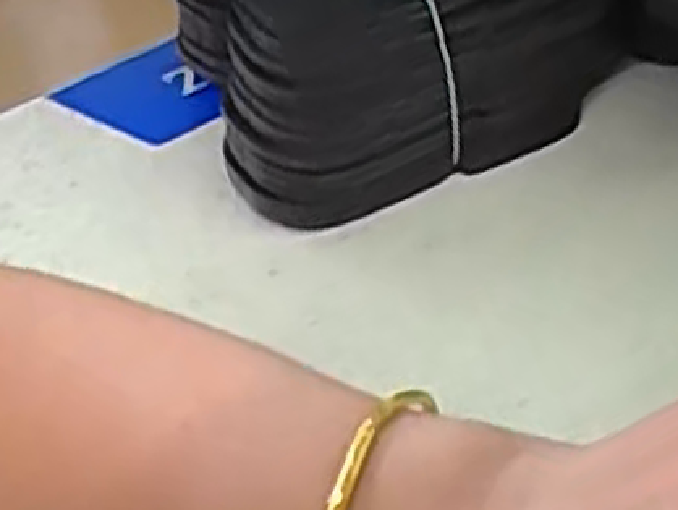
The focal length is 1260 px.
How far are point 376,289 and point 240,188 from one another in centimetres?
7.6

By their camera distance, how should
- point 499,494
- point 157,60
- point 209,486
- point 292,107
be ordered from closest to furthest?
point 499,494 < point 209,486 < point 292,107 < point 157,60

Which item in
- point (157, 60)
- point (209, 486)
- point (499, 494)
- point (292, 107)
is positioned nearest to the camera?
point (499, 494)

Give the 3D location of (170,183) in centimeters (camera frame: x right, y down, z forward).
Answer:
(-7.4, -3.2, 56.1)

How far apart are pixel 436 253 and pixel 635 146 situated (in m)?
0.115

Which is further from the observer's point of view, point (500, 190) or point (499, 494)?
point (500, 190)

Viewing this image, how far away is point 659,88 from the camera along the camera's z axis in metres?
0.567

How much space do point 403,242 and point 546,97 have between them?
0.088 meters

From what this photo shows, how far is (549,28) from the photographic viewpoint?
19.58 inches

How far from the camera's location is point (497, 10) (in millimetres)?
490

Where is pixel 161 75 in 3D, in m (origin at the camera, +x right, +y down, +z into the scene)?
(-0.088, -0.089, 0.627)

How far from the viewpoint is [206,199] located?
544 millimetres

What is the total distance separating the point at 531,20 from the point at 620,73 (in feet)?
0.327

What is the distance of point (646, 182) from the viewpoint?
1.709 ft

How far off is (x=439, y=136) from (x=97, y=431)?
0.915 ft

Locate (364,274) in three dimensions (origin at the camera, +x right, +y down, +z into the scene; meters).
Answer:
(0.010, 0.008, 0.508)

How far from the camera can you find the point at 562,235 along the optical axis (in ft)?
1.650

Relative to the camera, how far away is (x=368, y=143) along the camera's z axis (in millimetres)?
502

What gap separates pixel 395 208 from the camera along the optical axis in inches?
21.09

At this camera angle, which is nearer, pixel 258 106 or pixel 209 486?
pixel 209 486

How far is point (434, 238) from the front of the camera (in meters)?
0.509

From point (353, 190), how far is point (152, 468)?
0.268 meters
